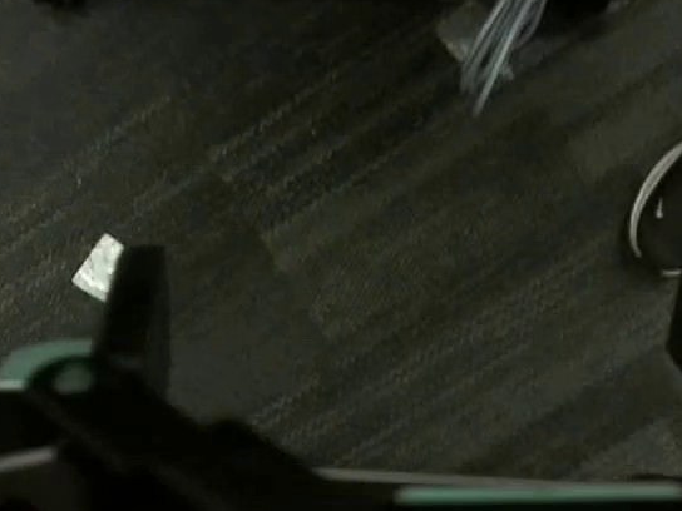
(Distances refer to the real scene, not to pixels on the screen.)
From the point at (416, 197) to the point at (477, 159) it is 3 inches.
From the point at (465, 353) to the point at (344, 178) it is 10 inches.
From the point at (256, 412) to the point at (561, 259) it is 17 inches.
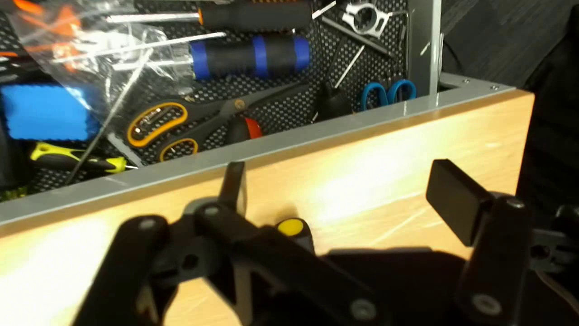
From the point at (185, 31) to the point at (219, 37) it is 1 inch.
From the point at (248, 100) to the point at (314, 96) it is 3 inches.
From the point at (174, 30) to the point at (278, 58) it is 3 inches.
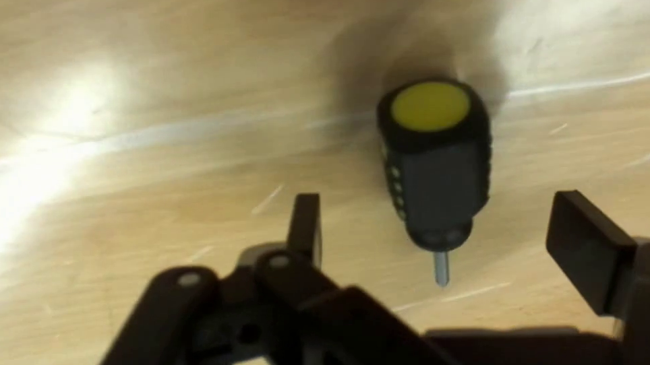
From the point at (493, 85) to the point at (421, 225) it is 2 inches.
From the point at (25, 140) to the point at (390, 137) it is 4 inches.
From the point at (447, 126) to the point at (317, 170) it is 2 inches.
